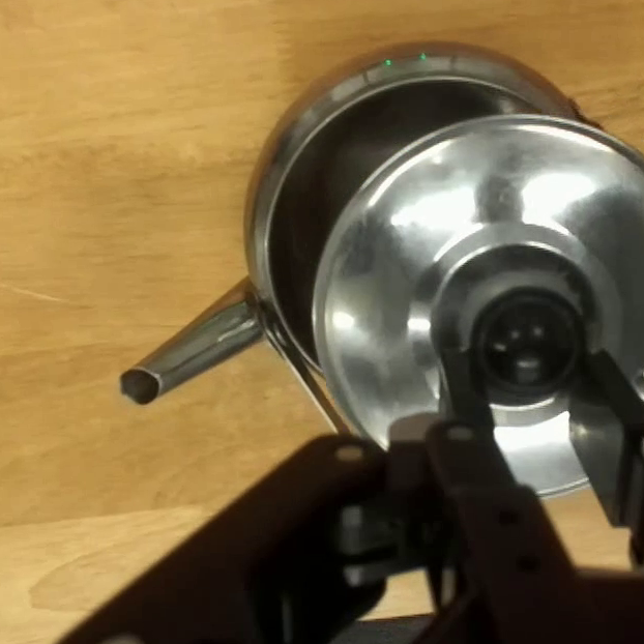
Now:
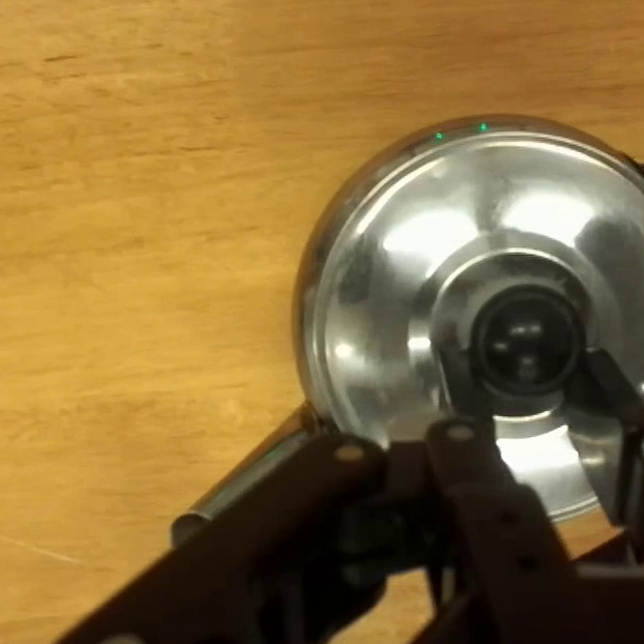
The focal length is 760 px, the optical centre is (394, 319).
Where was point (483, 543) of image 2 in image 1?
on the gripper
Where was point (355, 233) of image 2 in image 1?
moved
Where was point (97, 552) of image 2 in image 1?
[77, 291]
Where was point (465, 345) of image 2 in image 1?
moved
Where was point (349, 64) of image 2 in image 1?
out of view
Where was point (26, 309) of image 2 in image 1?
out of view
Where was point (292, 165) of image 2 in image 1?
out of view
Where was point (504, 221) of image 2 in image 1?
moved
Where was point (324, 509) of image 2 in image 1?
on the gripper
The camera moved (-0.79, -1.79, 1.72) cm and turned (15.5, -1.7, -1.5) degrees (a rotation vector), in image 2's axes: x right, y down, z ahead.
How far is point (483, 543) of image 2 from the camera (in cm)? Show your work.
In image 1: it moves with the camera, so can't triangulate
Depth ≈ 9.2 cm
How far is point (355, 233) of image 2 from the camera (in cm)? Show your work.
In image 1: it moved, so can't triangulate
Depth ≈ 18.1 cm
